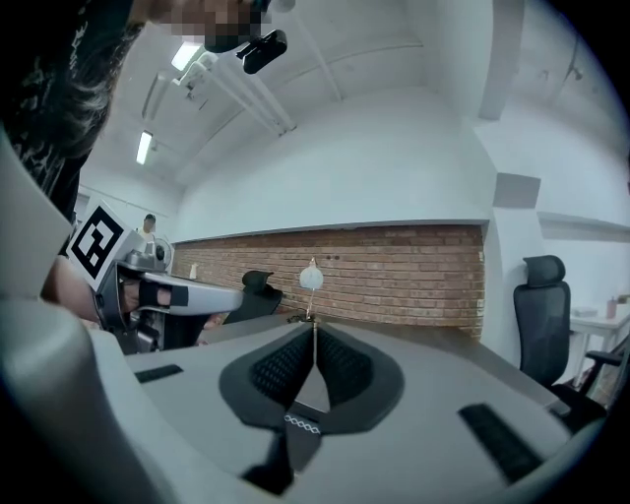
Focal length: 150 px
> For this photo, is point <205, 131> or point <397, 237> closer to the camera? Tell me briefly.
Going with point <397, 237>.
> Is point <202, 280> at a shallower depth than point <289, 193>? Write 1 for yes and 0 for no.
0
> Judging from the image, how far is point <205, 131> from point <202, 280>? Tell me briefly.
About 2.54 m apart.
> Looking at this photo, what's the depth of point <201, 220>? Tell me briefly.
About 2.20 m from the camera.
